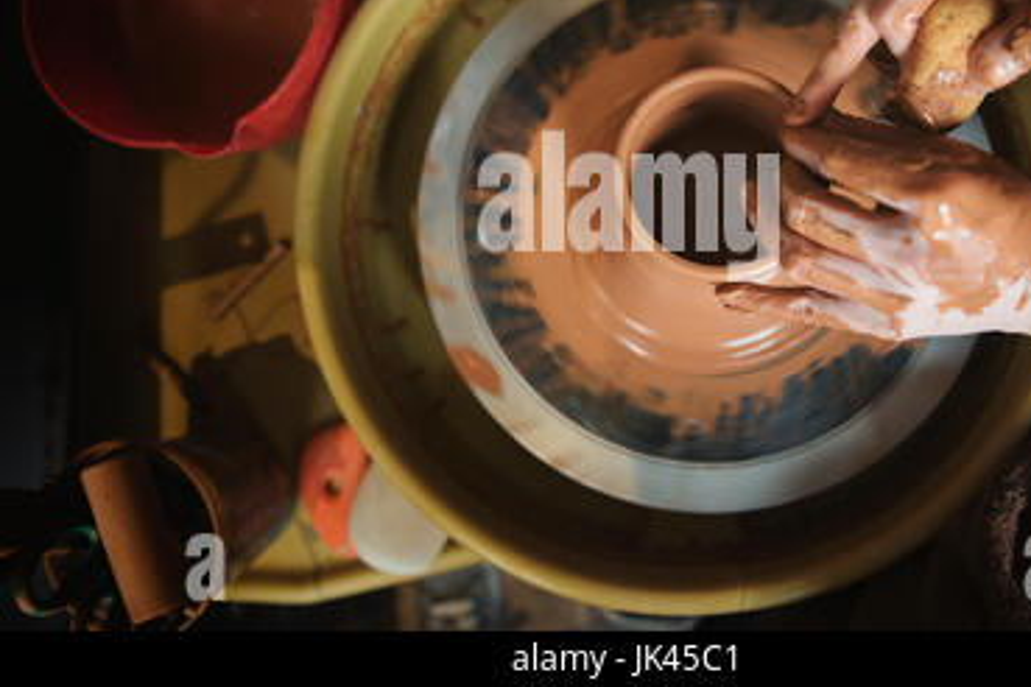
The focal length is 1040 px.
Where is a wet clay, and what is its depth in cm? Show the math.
Position in the image: (660, 286)
Endpoints: (660, 414), (674, 34)
Span in the image = sqrt((674 - 660)**2 + (414 - 34)**2) = 380 px
Physical span ~ 19.0 cm
Depth = focal length * physical span / span in the image = 1040 * 19.0 / 380 = 52.0 cm
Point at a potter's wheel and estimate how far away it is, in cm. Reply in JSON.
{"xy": [412, 311], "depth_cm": 61.4}
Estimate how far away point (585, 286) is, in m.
0.520
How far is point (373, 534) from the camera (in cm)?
61.7
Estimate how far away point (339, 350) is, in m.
0.556
